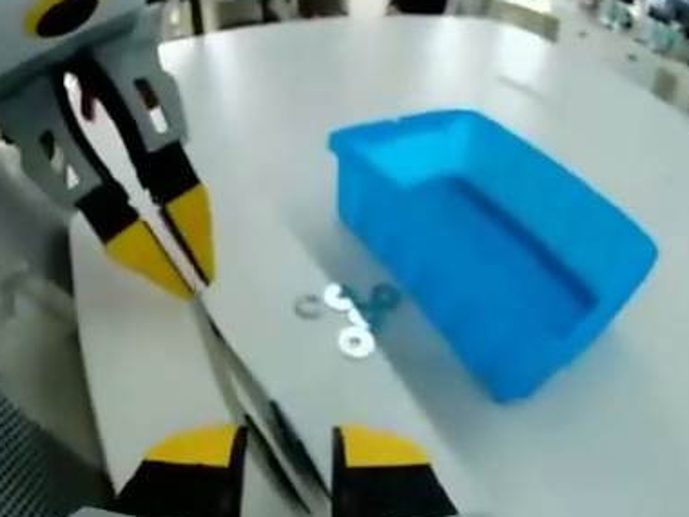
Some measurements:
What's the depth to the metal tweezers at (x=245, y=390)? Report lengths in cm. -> Around 15.3 cm
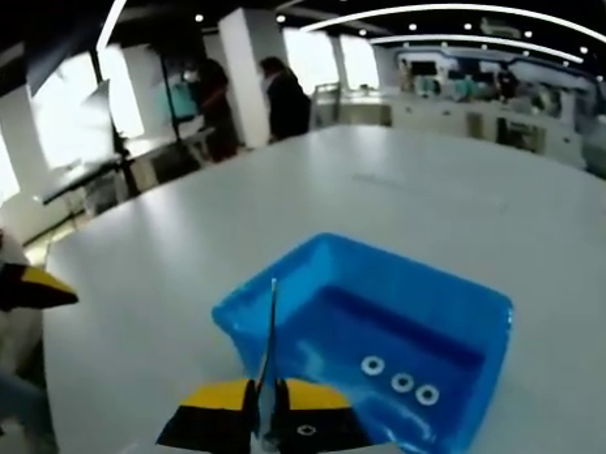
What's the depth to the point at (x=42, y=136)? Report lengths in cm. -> Around 231.3 cm
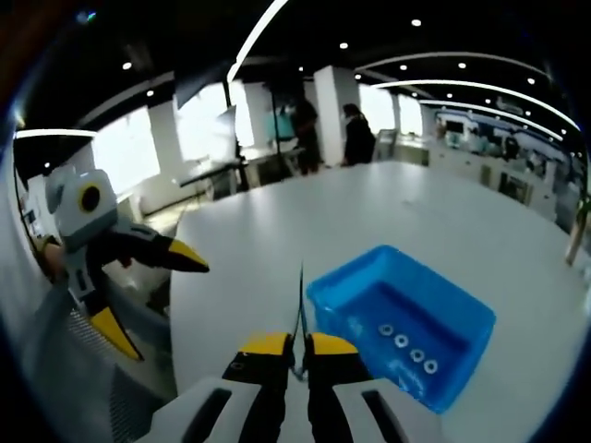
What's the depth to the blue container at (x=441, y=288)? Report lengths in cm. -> Around 16.0 cm
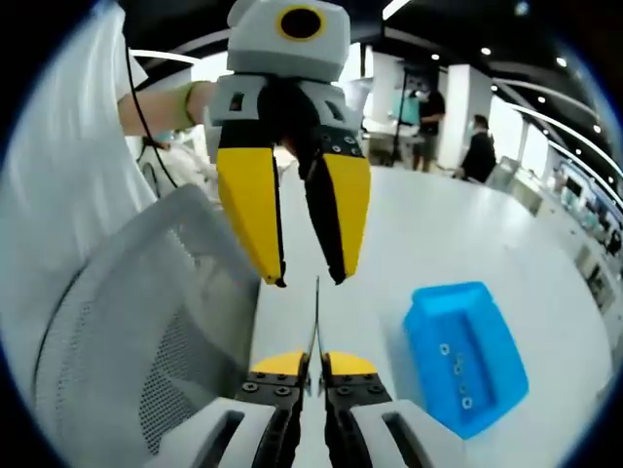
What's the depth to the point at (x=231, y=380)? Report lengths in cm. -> Around 18.5 cm
